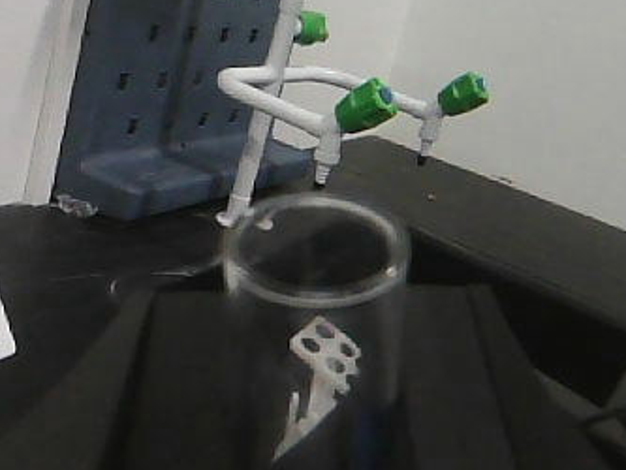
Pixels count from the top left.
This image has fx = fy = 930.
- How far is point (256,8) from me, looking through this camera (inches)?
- 46.4 in
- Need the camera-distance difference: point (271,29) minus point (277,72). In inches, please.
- 8.2 in
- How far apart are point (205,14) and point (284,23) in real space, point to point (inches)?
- 5.3 in
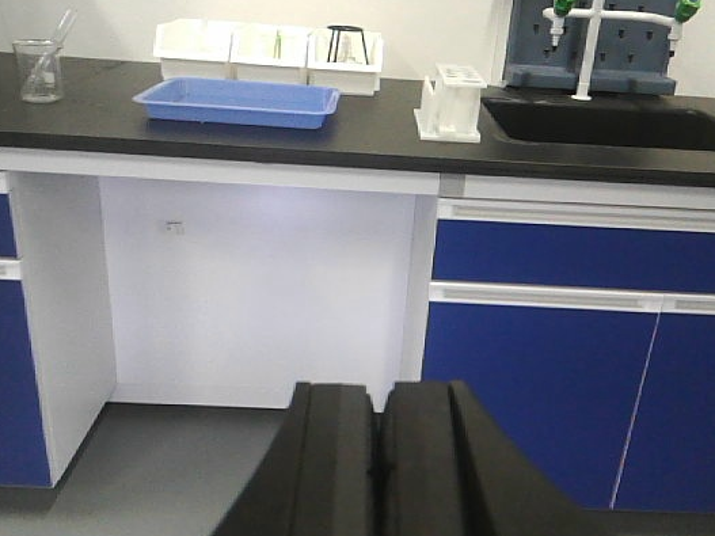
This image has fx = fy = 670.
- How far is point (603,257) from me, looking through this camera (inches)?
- 42.3 in
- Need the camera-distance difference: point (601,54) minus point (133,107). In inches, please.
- 16.6 in
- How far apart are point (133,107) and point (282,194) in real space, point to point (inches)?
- 13.8 in
